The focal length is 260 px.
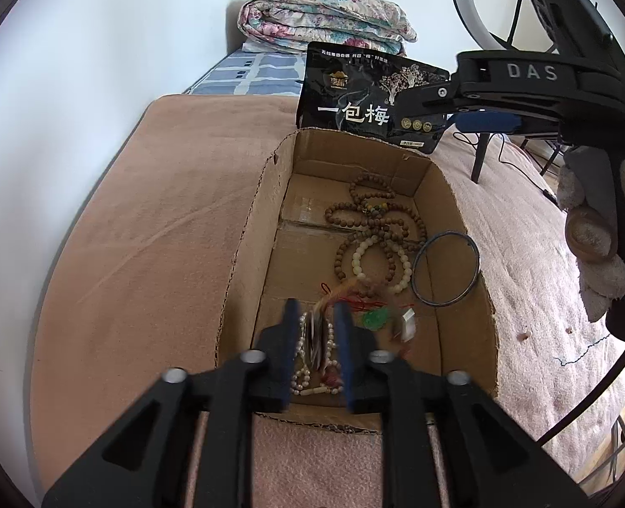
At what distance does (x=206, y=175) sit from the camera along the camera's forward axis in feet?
0.907

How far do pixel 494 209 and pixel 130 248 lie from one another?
481 mm

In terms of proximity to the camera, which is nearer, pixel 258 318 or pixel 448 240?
pixel 258 318

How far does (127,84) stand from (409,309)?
0.508 metres

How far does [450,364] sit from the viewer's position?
0.558 feet

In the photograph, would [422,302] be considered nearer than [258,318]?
No

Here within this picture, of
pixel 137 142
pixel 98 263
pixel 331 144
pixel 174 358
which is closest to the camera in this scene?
pixel 174 358

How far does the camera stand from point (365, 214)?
263 millimetres

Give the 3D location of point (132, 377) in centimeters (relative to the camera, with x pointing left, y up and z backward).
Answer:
(13.9, -9.7, -14.5)

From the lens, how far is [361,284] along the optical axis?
215 mm

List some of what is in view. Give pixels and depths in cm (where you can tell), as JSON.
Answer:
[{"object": "long brown bead necklace", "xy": [376, 217]}, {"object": "open cardboard box", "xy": [248, 237], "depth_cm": 16.4}, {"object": "thin blue bangle", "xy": [445, 266]}, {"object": "watch", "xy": [315, 337]}, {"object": "black snack bag", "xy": [369, 100], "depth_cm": 31.3}, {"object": "cream bead bracelet", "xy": [380, 263]}]

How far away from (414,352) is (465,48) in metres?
1.894

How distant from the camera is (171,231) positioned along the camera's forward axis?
22.4 centimetres

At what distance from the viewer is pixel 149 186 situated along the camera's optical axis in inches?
10.05

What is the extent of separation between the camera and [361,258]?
233mm

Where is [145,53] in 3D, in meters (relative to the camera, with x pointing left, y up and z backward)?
(0.305, 0.356, -0.277)

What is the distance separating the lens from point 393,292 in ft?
0.704

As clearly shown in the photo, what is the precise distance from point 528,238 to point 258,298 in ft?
1.320
